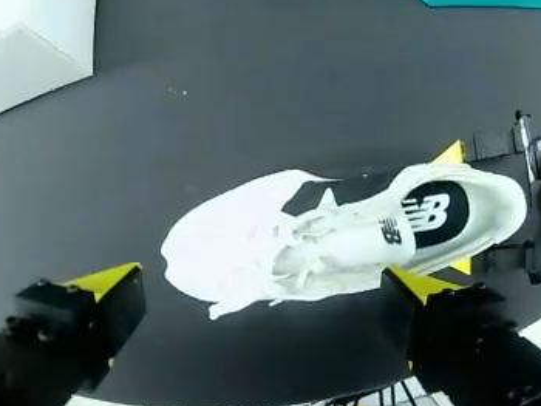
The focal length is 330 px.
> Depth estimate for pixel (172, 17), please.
31.8cm
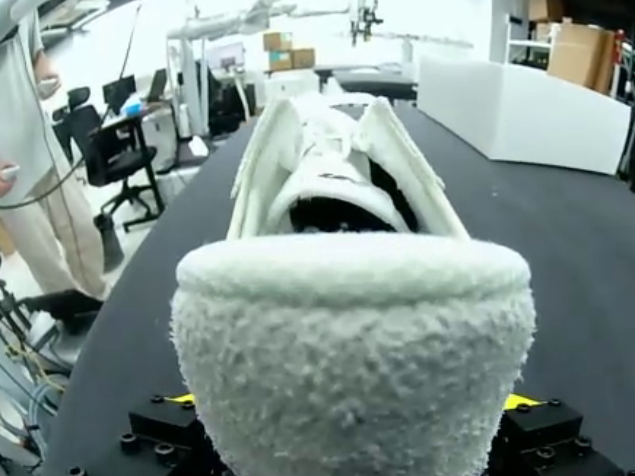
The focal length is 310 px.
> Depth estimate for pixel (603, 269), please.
17.6cm
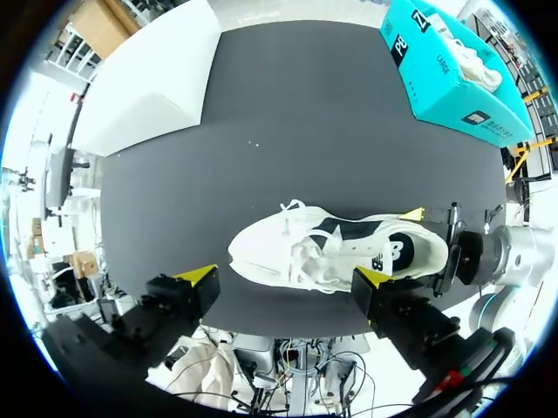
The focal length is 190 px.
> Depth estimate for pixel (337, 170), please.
27.0cm
